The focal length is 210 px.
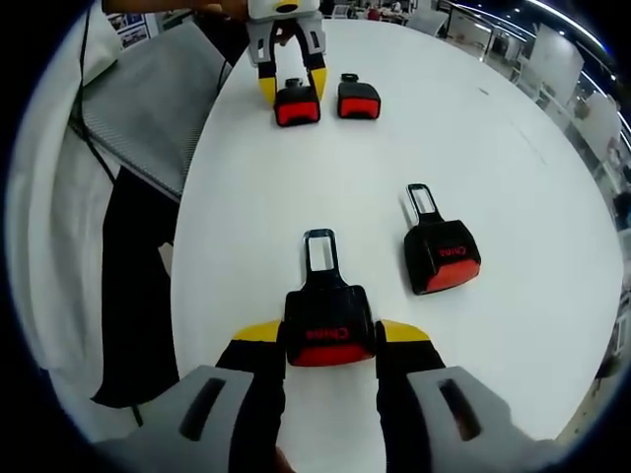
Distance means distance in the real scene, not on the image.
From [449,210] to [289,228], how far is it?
149 millimetres

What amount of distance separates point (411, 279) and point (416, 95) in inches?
13.69

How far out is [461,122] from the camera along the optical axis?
0.850 ft

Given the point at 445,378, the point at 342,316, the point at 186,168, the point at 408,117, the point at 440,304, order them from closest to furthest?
the point at 445,378 < the point at 342,316 < the point at 440,304 < the point at 186,168 < the point at 408,117

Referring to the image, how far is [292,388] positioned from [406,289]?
0.108m

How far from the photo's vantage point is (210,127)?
0.787ft

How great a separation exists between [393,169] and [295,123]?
125mm

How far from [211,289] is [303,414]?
0.114 metres

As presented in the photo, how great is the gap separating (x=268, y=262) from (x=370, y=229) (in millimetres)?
83

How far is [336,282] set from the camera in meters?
0.135

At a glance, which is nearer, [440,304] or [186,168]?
[440,304]

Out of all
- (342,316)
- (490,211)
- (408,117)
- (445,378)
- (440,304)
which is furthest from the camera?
(408,117)

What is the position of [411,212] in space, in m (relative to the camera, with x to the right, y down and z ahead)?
(0.079, -0.021, 0.171)

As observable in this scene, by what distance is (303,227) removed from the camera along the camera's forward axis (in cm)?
16.5

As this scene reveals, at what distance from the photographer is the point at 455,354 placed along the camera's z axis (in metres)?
0.117

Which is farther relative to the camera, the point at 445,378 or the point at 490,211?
the point at 490,211

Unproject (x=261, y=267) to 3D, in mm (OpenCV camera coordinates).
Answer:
(-45, 23, 150)

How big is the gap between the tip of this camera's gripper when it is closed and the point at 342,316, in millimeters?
21

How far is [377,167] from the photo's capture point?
7.68 inches

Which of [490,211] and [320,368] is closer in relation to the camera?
[320,368]

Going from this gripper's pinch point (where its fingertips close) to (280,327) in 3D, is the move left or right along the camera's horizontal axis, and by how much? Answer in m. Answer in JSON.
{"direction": "left", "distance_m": 0.026}

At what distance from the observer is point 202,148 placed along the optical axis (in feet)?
0.713

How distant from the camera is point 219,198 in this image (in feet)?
0.589

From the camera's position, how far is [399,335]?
88mm

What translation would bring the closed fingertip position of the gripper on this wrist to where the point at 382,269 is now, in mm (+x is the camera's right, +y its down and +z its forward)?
(40, -37, 23)

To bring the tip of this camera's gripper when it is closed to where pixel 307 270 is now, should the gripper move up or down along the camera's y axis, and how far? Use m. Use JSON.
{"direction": "up", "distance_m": 0.038}

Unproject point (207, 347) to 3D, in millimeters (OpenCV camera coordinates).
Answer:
(-84, 82, 122)
